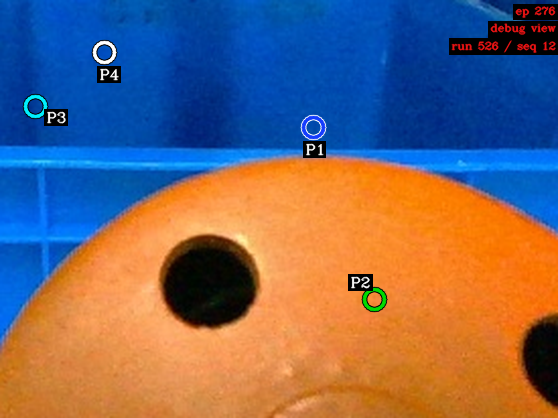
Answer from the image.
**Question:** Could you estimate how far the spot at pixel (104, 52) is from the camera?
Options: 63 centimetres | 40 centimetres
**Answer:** 63 centimetres

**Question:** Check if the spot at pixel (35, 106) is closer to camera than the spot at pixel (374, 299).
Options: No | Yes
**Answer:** No

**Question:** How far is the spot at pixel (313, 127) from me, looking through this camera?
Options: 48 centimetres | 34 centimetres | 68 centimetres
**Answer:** 68 centimetres

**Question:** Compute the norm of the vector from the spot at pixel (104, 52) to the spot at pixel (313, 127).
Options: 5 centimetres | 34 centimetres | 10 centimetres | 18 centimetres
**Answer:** 18 centimetres

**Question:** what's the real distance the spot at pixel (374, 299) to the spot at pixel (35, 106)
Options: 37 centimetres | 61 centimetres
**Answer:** 61 centimetres

